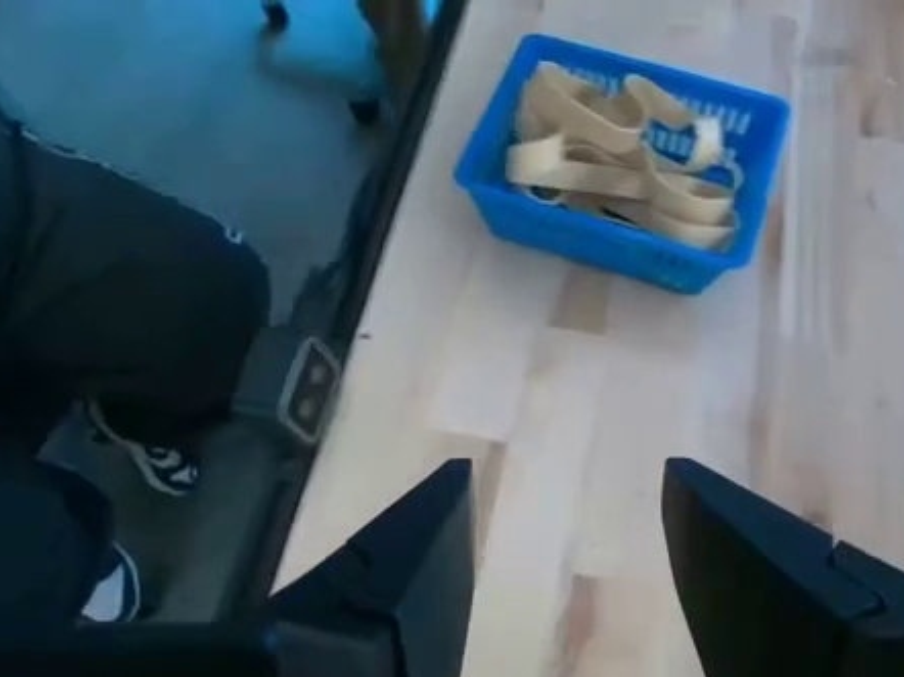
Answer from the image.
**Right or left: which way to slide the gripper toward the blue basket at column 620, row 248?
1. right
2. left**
1.

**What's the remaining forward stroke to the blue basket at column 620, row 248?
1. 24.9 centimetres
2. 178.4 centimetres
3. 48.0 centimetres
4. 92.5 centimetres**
1.

